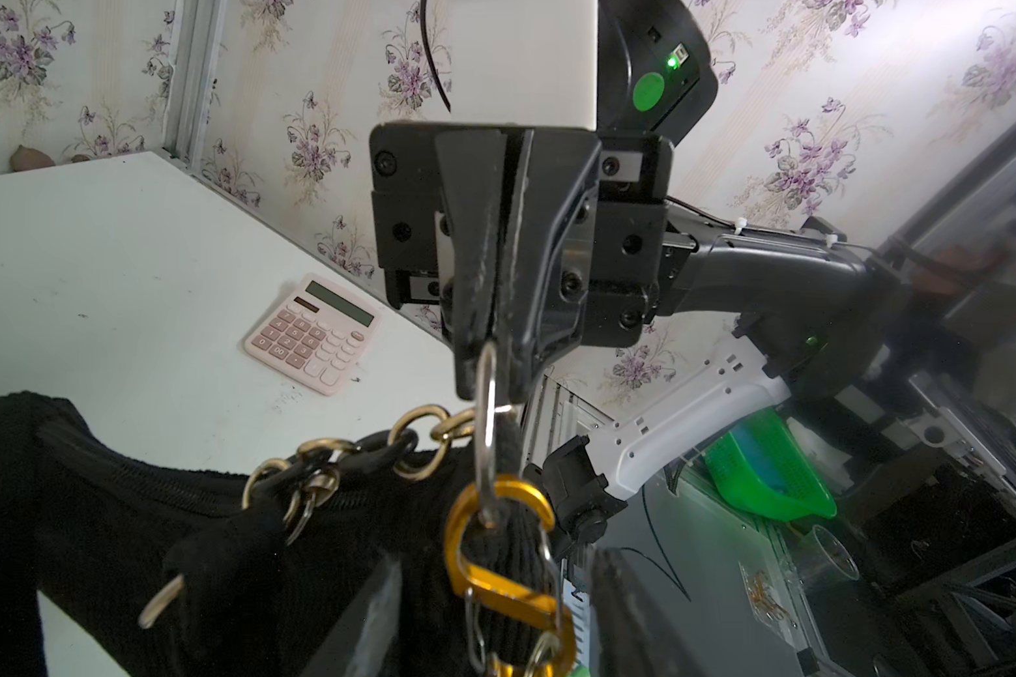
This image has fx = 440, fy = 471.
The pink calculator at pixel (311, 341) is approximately 0.120m in width.
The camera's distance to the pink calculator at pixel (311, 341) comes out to 0.558m.
